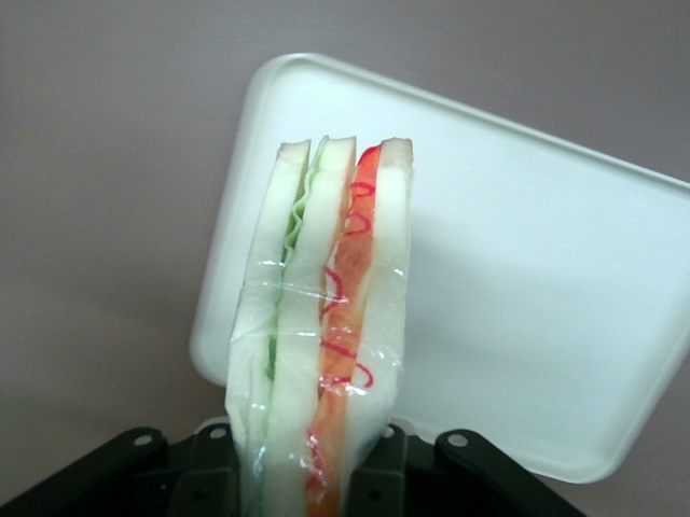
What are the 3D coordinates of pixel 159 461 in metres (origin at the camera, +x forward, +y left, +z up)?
(0.110, 0.050, -0.053)

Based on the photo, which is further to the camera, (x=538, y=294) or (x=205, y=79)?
(x=538, y=294)

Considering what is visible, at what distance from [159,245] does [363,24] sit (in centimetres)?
22.5

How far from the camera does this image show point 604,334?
0.34 m

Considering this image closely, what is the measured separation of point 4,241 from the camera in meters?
0.34

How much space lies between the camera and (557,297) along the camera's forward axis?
33.3 cm

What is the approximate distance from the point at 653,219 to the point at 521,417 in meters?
0.19

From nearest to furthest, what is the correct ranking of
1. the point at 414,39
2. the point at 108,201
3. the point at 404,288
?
the point at 404,288
the point at 414,39
the point at 108,201

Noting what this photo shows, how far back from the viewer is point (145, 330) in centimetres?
35.1

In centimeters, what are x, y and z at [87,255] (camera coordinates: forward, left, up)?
(33.6, 21.0, 0.7)

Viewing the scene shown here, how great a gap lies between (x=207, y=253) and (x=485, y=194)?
0.724 feet

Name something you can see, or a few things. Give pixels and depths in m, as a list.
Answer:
- sandwich [325, 334]: 0.109 m
- tray [518, 269]: 0.328 m

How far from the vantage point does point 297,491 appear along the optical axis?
9.7 centimetres

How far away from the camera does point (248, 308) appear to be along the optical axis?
4.56 inches

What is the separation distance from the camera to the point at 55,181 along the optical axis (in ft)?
1.05

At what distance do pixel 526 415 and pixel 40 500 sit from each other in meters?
0.36

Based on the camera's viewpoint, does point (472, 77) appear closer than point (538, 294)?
Yes

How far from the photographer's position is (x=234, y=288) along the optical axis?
0.34 m
